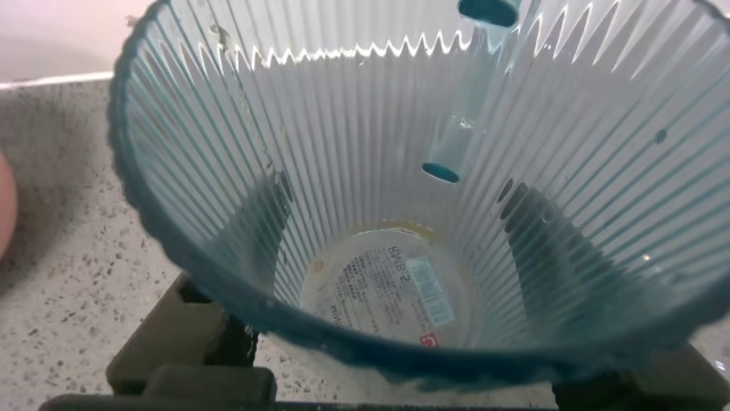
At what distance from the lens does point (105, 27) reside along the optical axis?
0.748 ft

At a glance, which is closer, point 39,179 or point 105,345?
point 105,345

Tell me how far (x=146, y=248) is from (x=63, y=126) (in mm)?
117

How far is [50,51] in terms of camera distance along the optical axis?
24.1 centimetres

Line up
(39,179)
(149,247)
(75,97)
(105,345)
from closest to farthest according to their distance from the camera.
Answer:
(105,345), (149,247), (39,179), (75,97)

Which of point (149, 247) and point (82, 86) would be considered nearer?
point (149, 247)

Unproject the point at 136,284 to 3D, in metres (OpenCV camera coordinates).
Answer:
(-0.121, 0.040, 0.196)

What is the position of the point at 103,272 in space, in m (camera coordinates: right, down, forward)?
(-0.141, 0.034, 0.200)

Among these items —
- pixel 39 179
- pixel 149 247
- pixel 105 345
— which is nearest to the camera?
pixel 105 345

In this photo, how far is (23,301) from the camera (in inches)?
7.64

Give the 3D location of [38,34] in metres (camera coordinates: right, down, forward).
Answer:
(-0.202, -0.109, 0.229)

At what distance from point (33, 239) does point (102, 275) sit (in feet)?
0.169

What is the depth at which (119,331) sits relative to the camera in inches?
7.32

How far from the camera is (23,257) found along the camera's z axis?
0.672 feet

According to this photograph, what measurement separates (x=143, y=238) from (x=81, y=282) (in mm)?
38

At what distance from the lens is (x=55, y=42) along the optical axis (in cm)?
23.5

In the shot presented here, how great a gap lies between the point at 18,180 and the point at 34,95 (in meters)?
0.071

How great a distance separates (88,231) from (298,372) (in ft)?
0.482

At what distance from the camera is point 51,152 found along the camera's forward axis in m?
0.235

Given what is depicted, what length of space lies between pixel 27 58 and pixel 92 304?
0.587 ft

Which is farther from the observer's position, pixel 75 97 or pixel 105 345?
pixel 75 97

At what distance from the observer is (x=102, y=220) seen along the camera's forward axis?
0.700 ft

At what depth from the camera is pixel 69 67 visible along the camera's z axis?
254 mm
